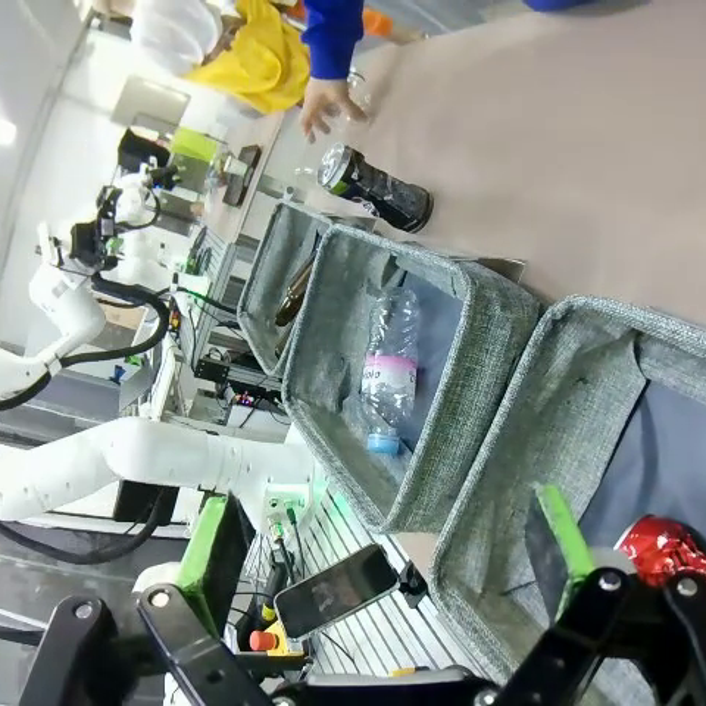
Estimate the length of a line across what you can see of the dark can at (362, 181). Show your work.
Physical size ≈ 14.2 cm
Edges: (322, 159), (428, 217)
Size in the image = √((428 − 322)² + (217 − 159)²) = 121 px
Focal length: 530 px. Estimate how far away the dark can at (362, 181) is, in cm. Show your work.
Depth = focal length × physical size / size in the image = 530 × 14.2 / 121 = 62.2 cm
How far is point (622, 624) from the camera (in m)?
0.09
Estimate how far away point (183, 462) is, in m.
0.90
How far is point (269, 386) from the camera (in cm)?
255.0
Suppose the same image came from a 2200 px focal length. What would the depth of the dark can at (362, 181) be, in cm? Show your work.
Depth = focal length × physical size / size in the image = 2200 × 14.2 / 121 = 258.2 cm
